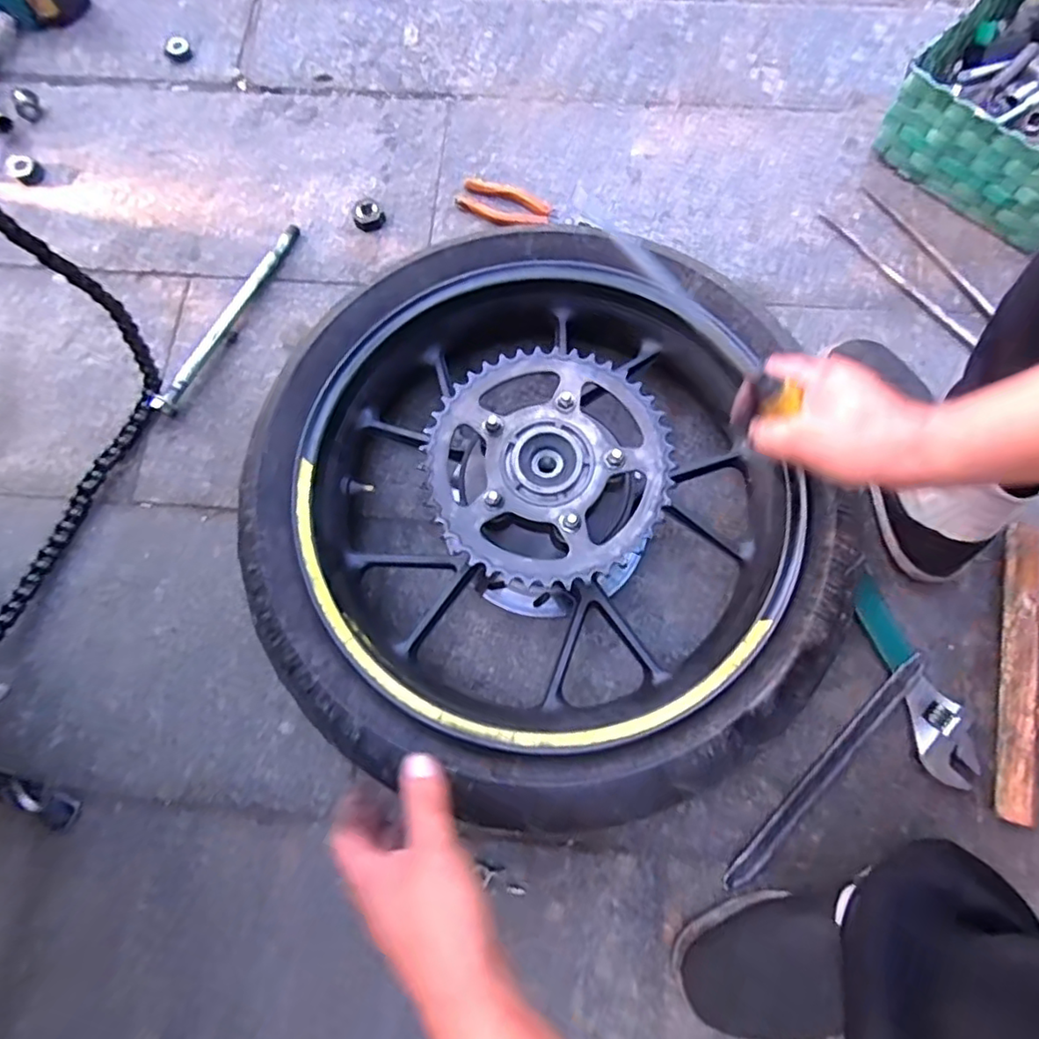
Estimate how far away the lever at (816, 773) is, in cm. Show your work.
Endpoints: (920, 658), (727, 889)
Physical size ≈ 28.7 cm
Apparent size = √((920 - 727)² + (889 - 658)²) = 301 px
Focal length ≈ 600 px
Distance from the camera = focal length × physical size / apparent size = 600 × 28.7 / 301 = 57.2 cm
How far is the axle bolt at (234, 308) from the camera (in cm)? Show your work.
Endpoints: (299, 229), (158, 411)
Physical size ≈ 27.9 cm
Apparent size = √((299 - 158)² + (411 - 229)²) = 230 px
Distance from the camera = focal length × physical size / apparent size = 600 × 27.9 / 230 = 72.8 cm
